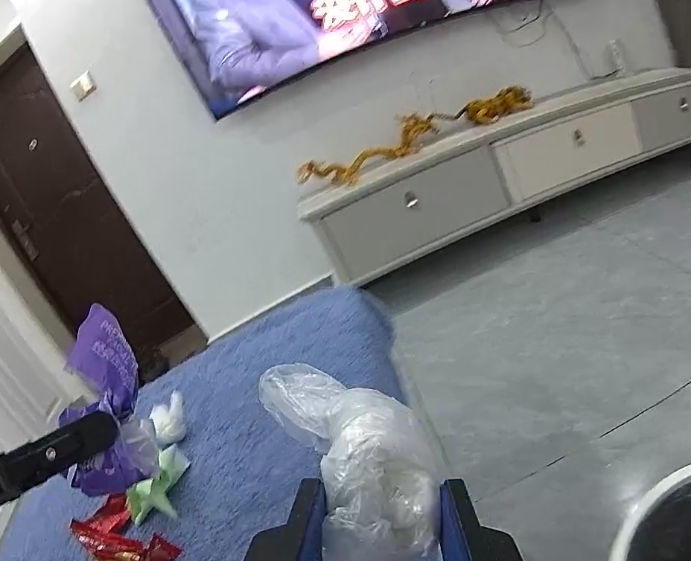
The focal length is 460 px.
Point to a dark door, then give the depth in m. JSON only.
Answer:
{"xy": [62, 208], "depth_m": 2.107}

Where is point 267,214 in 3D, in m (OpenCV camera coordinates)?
(-0.285, -0.247, 1.666)

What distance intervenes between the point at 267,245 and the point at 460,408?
1016mm

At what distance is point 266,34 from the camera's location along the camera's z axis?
1373 mm

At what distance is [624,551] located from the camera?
11.85 inches

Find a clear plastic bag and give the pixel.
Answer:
(366, 454)

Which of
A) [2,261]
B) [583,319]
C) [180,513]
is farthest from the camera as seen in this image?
[2,261]

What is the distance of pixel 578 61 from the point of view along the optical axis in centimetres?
155.3

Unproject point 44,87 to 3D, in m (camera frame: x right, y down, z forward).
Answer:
(-1.563, -1.103, 1.873)

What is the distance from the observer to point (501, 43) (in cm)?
151.7

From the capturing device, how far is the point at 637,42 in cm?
152.7

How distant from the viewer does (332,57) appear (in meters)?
1.430

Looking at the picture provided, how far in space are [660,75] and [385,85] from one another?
3.668 feet

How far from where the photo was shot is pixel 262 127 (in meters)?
1.547

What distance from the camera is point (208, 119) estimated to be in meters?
1.514

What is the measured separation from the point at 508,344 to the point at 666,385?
419mm

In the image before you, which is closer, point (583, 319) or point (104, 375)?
point (104, 375)

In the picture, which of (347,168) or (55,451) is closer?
(55,451)

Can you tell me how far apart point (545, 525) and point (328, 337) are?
492 millimetres
